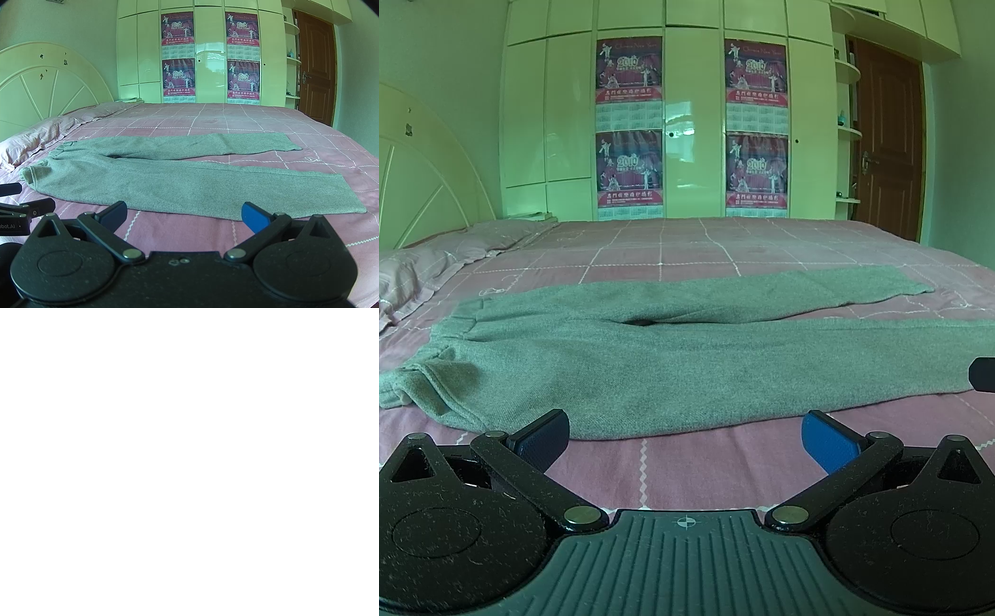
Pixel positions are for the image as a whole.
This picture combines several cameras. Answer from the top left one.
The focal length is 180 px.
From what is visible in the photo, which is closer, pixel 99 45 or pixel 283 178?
pixel 283 178

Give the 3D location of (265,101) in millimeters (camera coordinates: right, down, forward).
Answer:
(901, -633, 1913)

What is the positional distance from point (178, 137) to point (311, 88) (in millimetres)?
2550

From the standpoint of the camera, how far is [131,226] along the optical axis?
0.229 metres

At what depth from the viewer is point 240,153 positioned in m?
0.482

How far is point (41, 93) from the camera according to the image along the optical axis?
2.874 feet

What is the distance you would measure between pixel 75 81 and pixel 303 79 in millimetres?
2807

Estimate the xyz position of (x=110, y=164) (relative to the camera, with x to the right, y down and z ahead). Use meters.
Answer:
(-0.196, 0.023, 0.412)

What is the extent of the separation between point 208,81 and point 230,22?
0.800m

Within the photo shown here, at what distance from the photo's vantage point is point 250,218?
0.116m

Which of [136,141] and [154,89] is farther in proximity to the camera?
[154,89]

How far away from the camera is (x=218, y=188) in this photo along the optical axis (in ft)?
1.014

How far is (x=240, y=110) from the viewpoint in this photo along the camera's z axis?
45.27 inches

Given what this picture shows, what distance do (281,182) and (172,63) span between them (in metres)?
1.942

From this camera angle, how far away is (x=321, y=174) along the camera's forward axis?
12.36 inches

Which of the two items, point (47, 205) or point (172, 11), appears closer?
point (47, 205)

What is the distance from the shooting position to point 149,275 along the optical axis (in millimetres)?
44
